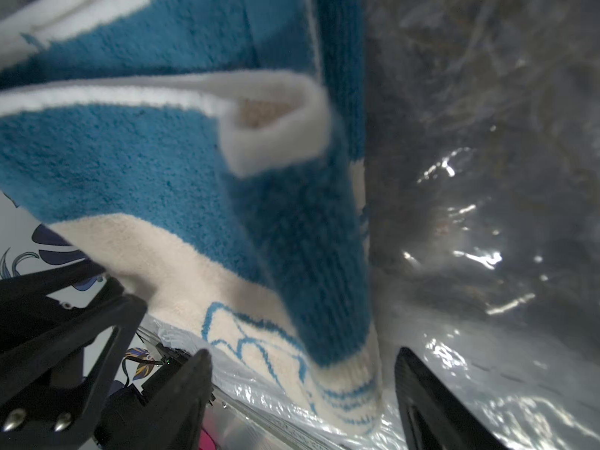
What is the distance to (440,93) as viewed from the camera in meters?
0.068

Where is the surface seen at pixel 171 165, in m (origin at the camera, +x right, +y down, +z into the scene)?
(-0.037, -0.016, 0.075)

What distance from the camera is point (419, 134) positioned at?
0.247 feet

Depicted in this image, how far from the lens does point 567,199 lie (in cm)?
6.2

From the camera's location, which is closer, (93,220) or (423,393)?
(423,393)

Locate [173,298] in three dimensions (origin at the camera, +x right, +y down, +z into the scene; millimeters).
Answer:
(-71, 39, 147)

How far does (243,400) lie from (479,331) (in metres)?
0.336

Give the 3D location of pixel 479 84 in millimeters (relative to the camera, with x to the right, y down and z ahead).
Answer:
(46, -34, 62)

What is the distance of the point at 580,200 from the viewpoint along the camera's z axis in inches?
2.37

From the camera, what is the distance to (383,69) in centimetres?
7.3

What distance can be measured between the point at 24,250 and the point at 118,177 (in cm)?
71.7

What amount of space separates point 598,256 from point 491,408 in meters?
0.080

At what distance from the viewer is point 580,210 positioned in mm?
61

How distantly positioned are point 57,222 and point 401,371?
15.5 cm

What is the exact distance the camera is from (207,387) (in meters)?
0.086

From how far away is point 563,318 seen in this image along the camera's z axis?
75mm

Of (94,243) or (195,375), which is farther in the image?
(94,243)

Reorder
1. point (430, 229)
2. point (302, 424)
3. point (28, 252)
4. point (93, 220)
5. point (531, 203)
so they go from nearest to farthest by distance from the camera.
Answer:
point (531, 203) < point (430, 229) < point (93, 220) < point (302, 424) < point (28, 252)

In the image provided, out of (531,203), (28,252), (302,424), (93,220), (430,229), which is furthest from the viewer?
(28,252)

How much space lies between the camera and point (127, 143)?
0.077 metres

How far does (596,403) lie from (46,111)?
0.201 metres

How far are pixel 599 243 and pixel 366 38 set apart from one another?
80mm

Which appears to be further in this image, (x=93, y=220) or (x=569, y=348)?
(x=93, y=220)
